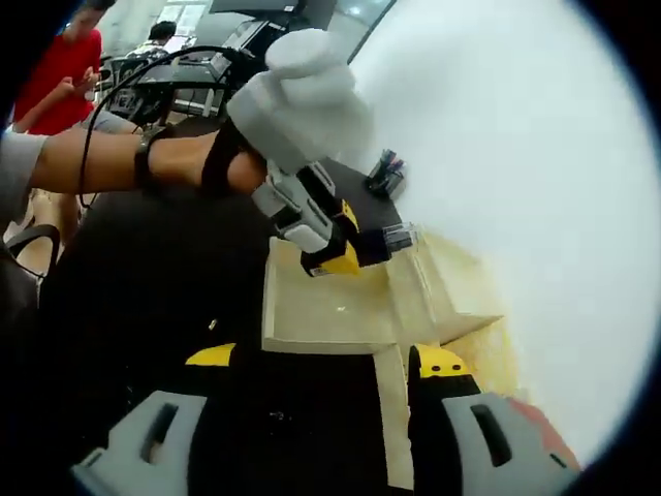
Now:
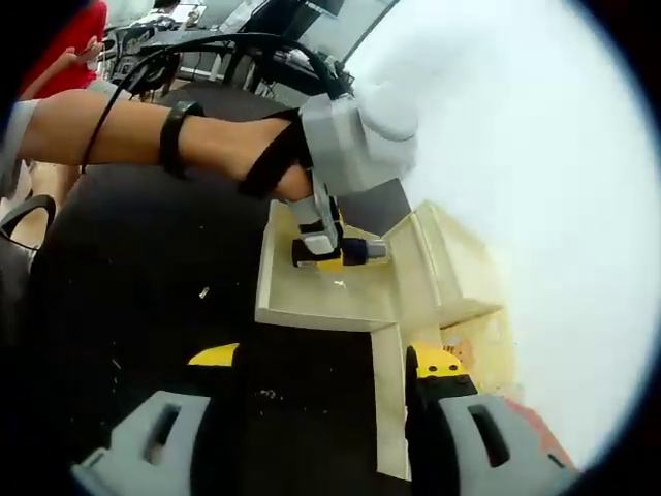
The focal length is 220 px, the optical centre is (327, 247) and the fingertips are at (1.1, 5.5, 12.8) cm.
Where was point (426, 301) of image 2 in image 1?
[421, 320]
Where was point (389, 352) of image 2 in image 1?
[392, 372]
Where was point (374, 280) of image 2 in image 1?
[372, 303]
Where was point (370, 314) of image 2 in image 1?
[370, 336]
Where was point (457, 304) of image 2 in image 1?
[454, 319]
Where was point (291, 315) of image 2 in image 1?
[297, 343]
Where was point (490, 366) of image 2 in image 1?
[491, 374]
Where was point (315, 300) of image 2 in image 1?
[318, 326]
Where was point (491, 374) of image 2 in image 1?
[493, 382]
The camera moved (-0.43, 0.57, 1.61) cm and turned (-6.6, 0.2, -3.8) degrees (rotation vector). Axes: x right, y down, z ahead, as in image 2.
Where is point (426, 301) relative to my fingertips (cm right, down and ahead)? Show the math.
Match in image 1: (421, 320)
Lens distortion: too large to triangulate
Depth by eye ~ 22.0 cm
Right of the camera ~ 10.9 cm
Down from the camera ~ 6.0 cm
Offset = (right, down, depth) - fingertips = (10.9, 6.0, 22.0) - (1.1, 5.5, 12.8) = (9.8, 0.5, 9.2) cm
Would closing now pinch that exact spot? no
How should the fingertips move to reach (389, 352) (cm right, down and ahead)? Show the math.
Match in image 1: (392, 372)
Lens distortion: too large to triangulate
Depth by eye ~ 24.1 cm
Right of the camera ~ 7.7 cm
Down from the camera ~ 13.1 cm
Offset = (right, down, depth) - fingertips = (7.7, 13.1, 24.1) - (1.1, 5.5, 12.8) = (6.6, 7.6, 11.3) cm
Would closing now pinch that exact spot? no
